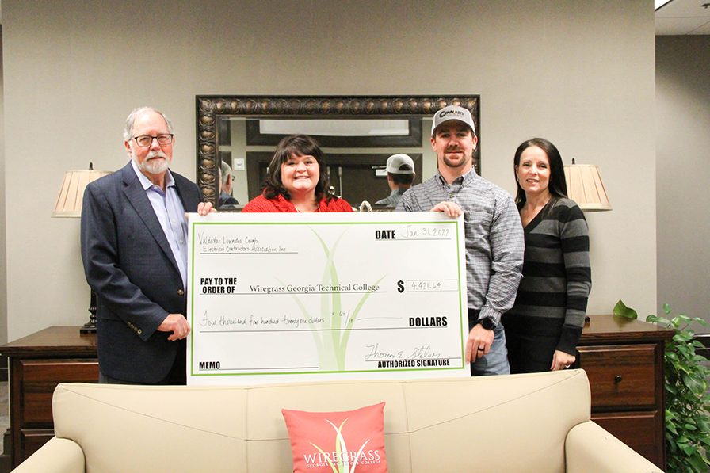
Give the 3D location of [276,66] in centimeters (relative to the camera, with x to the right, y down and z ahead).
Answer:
(-47, -103, 285)

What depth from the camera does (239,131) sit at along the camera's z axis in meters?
2.82

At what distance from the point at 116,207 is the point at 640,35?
318 cm

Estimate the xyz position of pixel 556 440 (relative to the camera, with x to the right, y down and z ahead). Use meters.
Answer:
(0.67, 0.68, 1.56)

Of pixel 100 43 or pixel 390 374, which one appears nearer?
pixel 390 374

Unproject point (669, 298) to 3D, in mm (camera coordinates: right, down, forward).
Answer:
(2879, 566, 4312)

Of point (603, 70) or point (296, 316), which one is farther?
point (603, 70)

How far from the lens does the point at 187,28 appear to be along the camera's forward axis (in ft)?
9.27

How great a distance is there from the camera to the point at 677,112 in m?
4.32

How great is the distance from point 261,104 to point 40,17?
1378mm

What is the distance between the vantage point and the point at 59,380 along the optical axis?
2289 millimetres

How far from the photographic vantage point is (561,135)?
2.96 meters

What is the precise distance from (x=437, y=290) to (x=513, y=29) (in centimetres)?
206

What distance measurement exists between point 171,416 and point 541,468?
1218 millimetres

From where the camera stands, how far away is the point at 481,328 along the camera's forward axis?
1671mm

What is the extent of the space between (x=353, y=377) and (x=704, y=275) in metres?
4.17

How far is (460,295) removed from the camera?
1685 mm

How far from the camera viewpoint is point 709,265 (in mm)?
4320

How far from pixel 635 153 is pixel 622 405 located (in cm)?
156

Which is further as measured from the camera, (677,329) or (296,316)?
(677,329)

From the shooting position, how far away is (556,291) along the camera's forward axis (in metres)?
1.83
